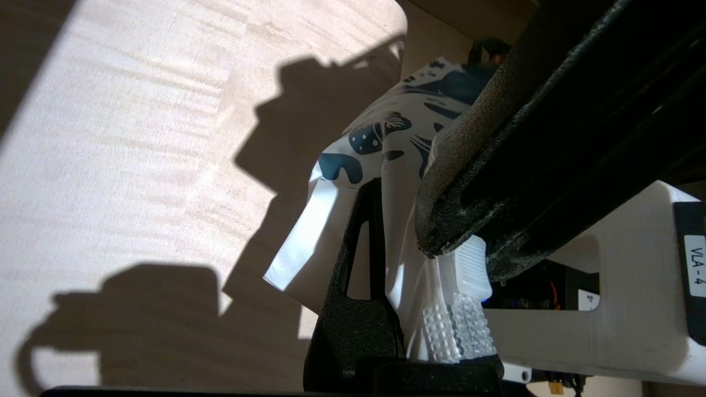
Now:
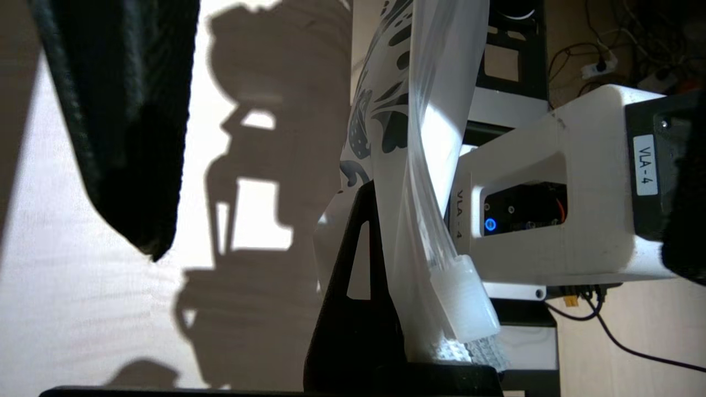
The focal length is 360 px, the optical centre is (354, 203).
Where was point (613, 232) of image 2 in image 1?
[662, 330]
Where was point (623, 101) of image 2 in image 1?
[671, 198]
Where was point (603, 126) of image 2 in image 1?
[647, 219]
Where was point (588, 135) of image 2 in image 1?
[628, 225]
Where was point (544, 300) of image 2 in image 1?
[528, 383]
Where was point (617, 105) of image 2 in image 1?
[665, 201]
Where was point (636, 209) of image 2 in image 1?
[690, 309]
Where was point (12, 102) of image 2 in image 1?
[19, 63]
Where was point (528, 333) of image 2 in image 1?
out of view
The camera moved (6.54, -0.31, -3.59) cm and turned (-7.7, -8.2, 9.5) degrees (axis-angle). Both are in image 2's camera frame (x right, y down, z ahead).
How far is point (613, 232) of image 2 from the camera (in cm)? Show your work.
Same point in image 1: (662, 330)
Lens distortion: small
Without the rotation = (662, 330) rotated by (7.7, 8.2, -9.5) degrees = (768, 230)
Shift in x = 768 - 613 = 155 px
Pixels from centre = 768 - 354 = 414 px
Depth = (focal length * move right - pixels from centre * move ahead) / shift = (360 * 6.54 - 414 * (-3.59)) / 155 = (2354.4 - (-1486.26)) / 155 = 3840.66 / 155 = 24.8 cm
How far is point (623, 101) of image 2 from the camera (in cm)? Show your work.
Same point in image 1: (671, 198)
Lens distortion: small
Without the rotation = (671, 198) rotated by (7.7, 8.2, -9.5) degrees = (775, 78)
Shift in x = 775 - 623 = 152 px
Pixels from centre = 775 - 354 = 421 px
Depth = (focal length * move right - pixels from centre * move ahead) / shift = (360 * 6.54 - 421 * (-3.59)) / 152 = (2354.4 - (-1511.39)) / 152 = 3865.79 / 152 = 25.4 cm
